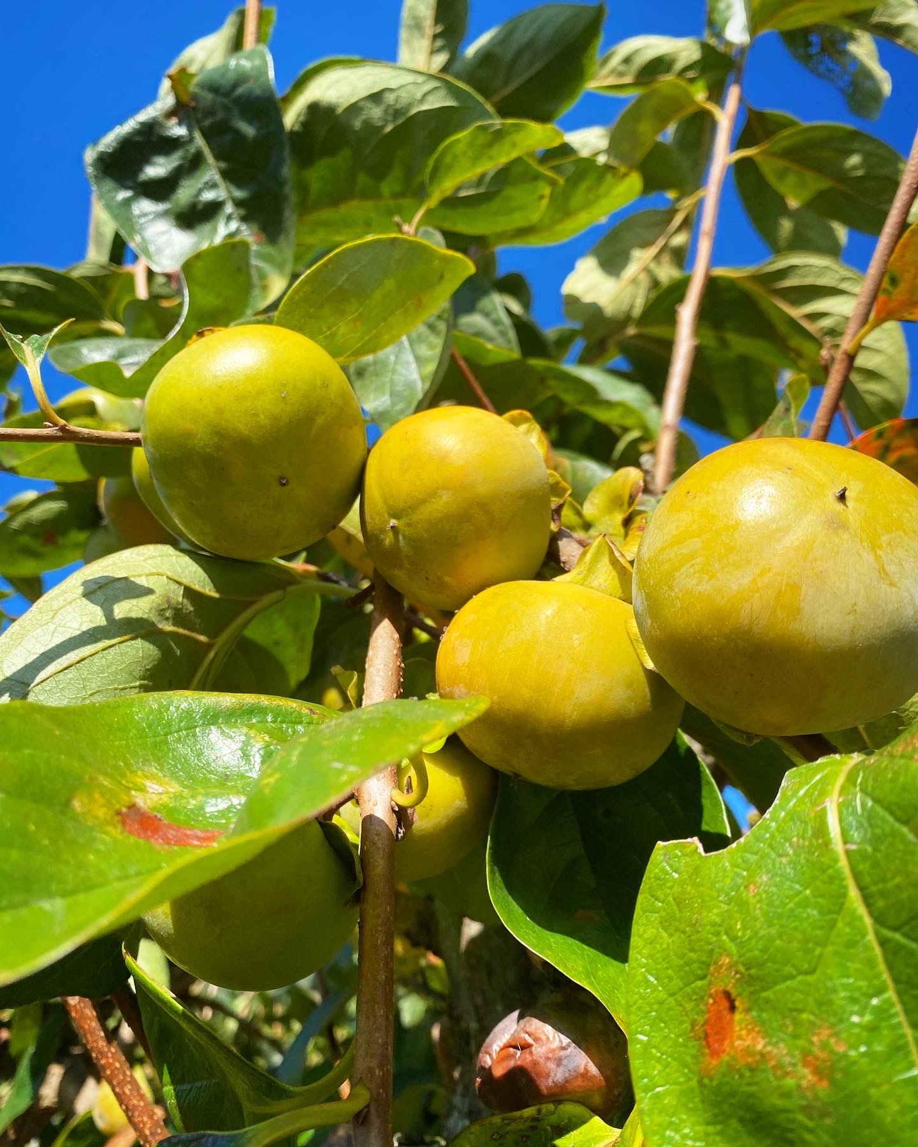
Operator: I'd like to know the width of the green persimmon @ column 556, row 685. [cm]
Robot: ~5.9 cm.
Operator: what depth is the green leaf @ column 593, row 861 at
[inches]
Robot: ~14.0 in.
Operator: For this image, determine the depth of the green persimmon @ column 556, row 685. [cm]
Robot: ~31.4 cm.
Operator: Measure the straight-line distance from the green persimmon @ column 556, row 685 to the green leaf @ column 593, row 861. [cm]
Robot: ~6.6 cm.
